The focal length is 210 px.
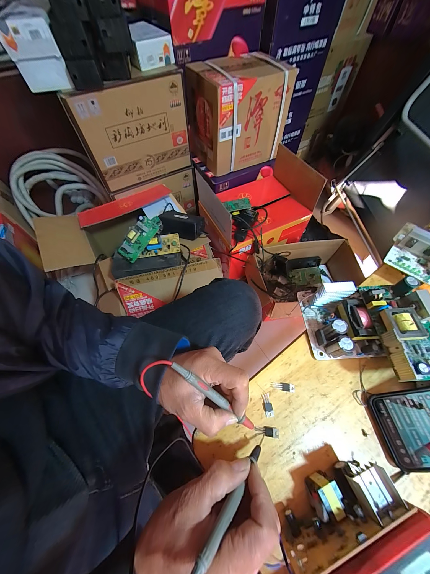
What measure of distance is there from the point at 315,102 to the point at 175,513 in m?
1.57

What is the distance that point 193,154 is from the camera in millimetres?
960

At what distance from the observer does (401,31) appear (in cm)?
90.6

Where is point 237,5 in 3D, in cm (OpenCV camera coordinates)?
(7.0, -87.0, 64.3)

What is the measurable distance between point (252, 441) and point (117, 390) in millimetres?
222

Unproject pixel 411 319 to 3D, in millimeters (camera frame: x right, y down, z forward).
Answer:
(236, 39, 250)

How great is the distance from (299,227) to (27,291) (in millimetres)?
886

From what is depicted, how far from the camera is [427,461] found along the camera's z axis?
0.23 meters

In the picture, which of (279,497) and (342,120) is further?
(342,120)

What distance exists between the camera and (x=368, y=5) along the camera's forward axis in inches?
35.51

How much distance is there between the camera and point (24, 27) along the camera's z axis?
1.513ft

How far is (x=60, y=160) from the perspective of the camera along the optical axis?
938 mm

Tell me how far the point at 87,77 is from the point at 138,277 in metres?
0.54

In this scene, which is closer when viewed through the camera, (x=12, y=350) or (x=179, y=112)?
(x=12, y=350)

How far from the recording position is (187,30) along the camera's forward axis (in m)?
0.63

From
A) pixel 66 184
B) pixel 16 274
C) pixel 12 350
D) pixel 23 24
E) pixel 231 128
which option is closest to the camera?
pixel 12 350

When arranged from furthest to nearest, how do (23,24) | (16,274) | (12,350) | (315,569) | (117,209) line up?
(117,209), (23,24), (16,274), (12,350), (315,569)

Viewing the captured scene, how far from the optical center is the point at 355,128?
40.11 inches

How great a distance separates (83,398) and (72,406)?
17 mm

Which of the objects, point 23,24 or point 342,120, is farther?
point 342,120

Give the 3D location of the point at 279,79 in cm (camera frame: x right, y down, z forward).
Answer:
(21.4, -68.4, 68.6)

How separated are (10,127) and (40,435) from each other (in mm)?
1164

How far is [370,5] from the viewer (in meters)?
0.90
